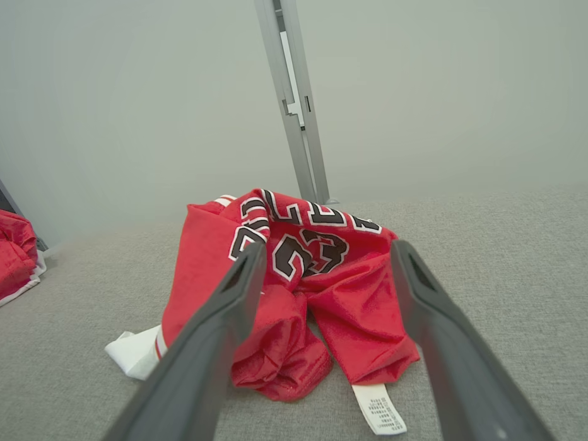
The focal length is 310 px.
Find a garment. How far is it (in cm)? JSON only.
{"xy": [329, 273], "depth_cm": 24.5}
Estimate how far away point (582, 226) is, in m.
0.320
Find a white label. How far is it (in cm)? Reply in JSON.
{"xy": [380, 412], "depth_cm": 18.6}
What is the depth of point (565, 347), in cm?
20.7
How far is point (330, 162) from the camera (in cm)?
77.1
